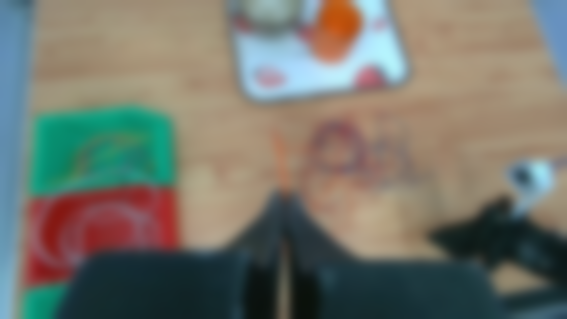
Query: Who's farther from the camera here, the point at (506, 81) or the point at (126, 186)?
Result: The point at (506, 81).
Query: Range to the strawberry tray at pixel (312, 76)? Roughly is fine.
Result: About 579mm.
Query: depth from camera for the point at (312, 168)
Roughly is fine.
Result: About 533mm.
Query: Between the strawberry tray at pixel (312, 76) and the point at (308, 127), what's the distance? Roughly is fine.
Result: About 109mm.
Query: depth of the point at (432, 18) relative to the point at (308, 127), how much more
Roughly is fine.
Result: About 104mm.
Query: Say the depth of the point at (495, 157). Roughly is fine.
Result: About 581mm.
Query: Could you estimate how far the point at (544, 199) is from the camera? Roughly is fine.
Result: About 568mm.
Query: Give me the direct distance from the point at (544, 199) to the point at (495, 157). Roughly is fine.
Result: About 124mm.
